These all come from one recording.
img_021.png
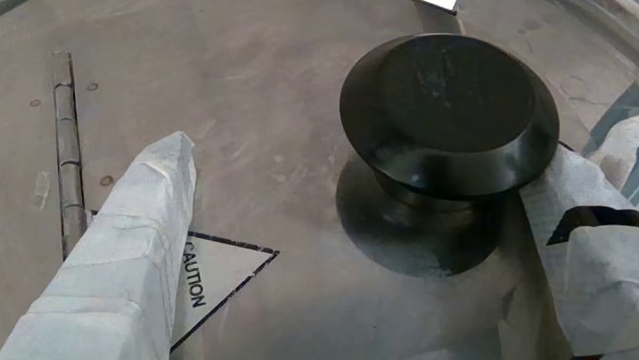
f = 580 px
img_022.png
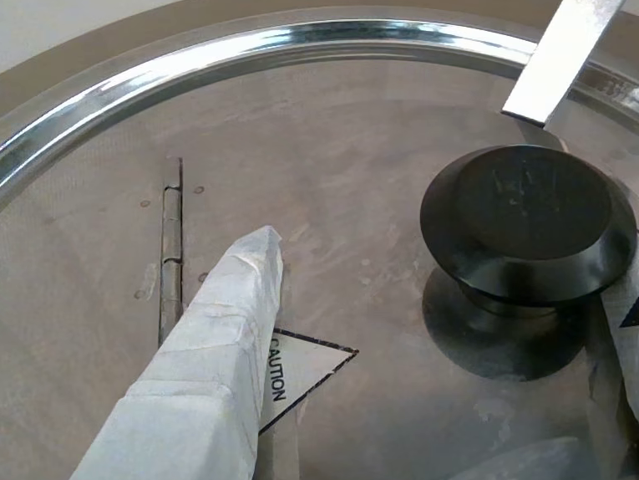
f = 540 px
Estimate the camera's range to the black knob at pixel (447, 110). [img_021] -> 11.2 cm
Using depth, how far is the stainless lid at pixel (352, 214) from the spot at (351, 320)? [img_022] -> 2.8 cm
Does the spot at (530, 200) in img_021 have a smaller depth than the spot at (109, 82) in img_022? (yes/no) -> yes
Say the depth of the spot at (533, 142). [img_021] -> 10.7 cm
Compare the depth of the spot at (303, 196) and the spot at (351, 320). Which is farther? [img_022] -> the spot at (303, 196)
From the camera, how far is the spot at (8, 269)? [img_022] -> 14.6 cm
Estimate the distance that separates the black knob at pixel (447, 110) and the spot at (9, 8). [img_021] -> 13.3 cm
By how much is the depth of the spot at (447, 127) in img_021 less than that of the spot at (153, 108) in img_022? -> 7.5 cm
